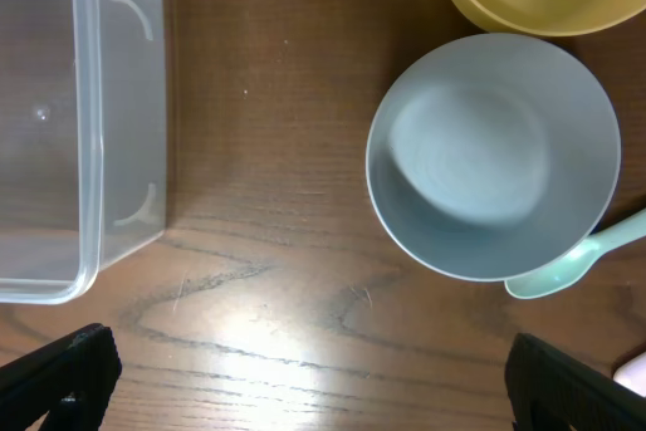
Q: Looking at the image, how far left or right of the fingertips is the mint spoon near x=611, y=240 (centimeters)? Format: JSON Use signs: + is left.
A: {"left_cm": -17.6}
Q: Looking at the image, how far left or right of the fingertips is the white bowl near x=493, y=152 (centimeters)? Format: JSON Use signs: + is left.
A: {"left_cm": -10.9}
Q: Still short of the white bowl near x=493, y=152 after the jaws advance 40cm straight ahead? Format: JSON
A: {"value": false}
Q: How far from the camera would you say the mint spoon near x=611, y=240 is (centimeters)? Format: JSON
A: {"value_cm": 23.3}
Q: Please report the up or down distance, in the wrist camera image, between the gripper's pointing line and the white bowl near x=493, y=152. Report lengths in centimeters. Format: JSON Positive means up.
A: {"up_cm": 0.4}
